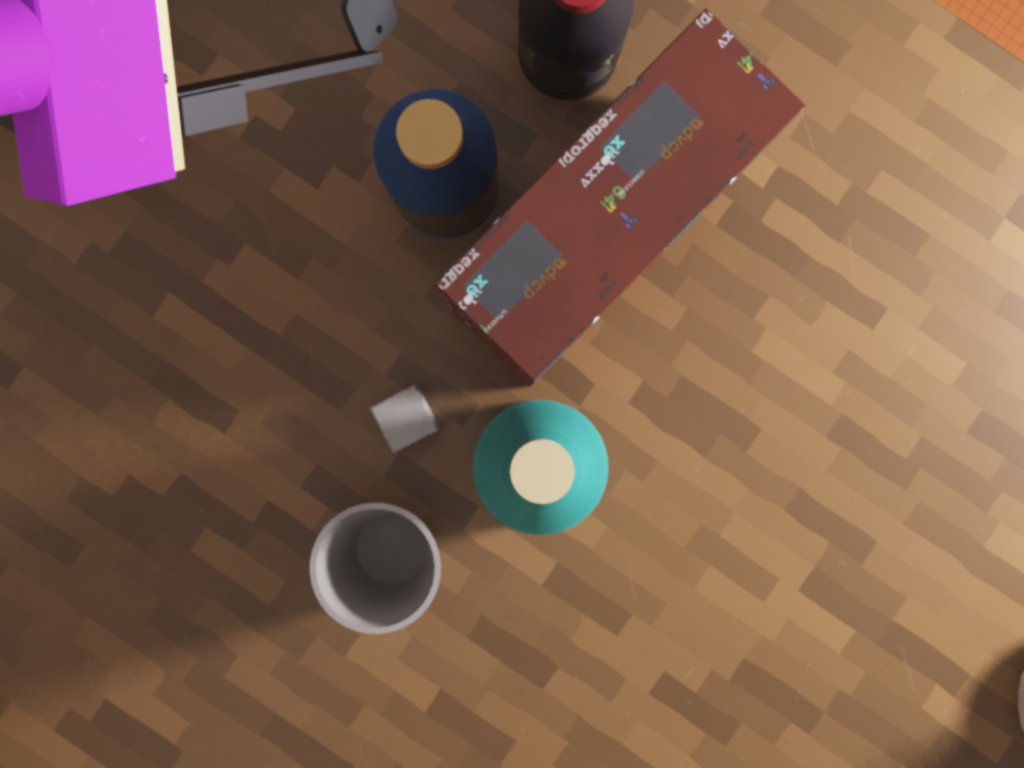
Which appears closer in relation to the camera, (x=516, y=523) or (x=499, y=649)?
(x=516, y=523)

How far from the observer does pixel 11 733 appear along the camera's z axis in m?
0.874

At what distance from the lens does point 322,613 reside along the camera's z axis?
34.43 inches

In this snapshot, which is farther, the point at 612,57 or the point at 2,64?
the point at 612,57

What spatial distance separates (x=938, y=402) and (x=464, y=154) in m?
0.327

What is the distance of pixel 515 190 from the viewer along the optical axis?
87.7 centimetres

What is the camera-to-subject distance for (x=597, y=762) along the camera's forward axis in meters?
0.874

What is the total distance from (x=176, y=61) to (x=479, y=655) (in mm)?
381

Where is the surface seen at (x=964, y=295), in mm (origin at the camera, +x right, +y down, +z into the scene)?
(258, -51, 876)

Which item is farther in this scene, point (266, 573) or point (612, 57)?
point (266, 573)

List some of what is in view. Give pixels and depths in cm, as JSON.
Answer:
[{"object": "box", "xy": [618, 197], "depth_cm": 65.8}, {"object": "bottle", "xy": [438, 162], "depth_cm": 70.3}]

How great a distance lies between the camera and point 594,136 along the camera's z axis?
0.658 metres

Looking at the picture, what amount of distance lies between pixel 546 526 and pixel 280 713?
219 mm

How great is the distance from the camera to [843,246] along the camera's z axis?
0.877 metres

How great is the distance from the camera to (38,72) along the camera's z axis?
1.757ft

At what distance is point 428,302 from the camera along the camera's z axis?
876 mm

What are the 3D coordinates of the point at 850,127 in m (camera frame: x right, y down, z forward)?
(0.194, -0.147, 0.877)

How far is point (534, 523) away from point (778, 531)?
0.181 meters
